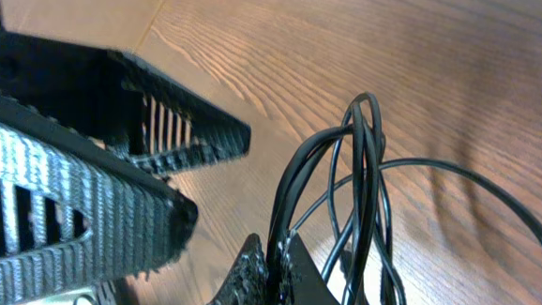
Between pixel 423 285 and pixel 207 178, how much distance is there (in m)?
0.319

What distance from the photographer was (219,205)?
440mm

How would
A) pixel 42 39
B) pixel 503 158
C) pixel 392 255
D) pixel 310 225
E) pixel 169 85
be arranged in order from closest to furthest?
1. pixel 42 39
2. pixel 169 85
3. pixel 503 158
4. pixel 392 255
5. pixel 310 225

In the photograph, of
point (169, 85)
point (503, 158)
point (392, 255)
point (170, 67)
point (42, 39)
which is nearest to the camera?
point (42, 39)

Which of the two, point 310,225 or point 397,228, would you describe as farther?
point 310,225

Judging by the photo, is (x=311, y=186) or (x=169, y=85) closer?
(x=169, y=85)

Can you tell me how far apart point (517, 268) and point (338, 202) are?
155 millimetres

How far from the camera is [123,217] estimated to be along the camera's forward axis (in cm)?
5.7

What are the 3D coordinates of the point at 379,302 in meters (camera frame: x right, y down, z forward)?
(0.099, 0.137, 0.277)

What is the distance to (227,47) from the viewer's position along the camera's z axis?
0.530m

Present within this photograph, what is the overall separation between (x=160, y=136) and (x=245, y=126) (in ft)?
0.143

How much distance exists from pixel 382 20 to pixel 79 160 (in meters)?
0.380

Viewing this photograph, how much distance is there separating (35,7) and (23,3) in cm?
1.8

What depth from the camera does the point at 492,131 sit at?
0.862ft

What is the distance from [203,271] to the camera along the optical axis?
42.6cm

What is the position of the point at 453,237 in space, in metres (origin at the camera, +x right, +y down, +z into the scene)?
(0.156, 0.073, 0.260)

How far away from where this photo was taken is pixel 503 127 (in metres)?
0.259

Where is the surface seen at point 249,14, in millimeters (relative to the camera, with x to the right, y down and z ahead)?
(-36, -234, 516)

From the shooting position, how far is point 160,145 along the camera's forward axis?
0.149 meters

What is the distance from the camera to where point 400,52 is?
33.3 cm

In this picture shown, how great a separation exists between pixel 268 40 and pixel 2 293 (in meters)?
0.458

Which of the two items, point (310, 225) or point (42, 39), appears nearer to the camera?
point (42, 39)

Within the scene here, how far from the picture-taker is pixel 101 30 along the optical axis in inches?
27.71
